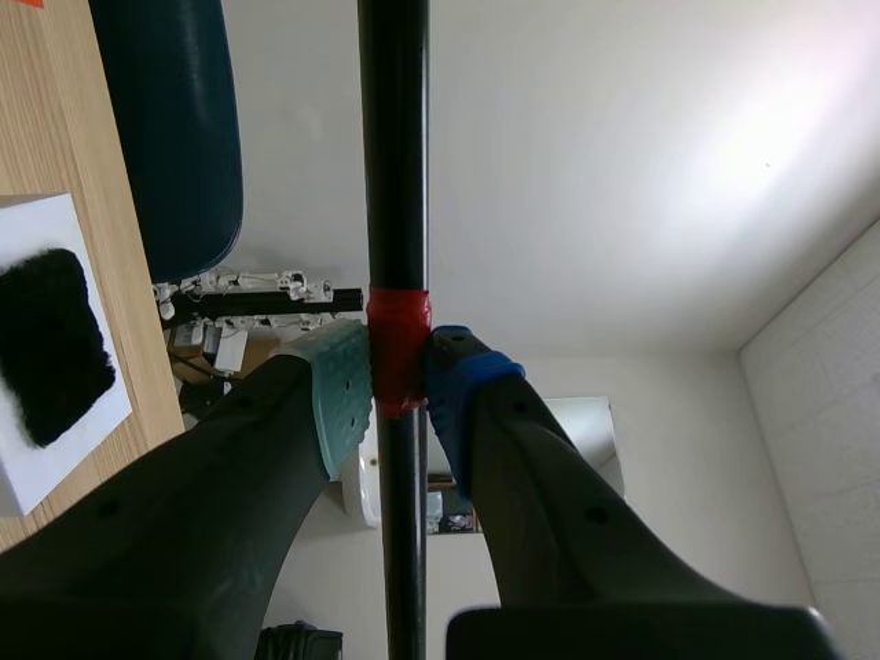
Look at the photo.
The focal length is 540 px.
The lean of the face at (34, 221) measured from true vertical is 88°.
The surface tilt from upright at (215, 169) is 29°.
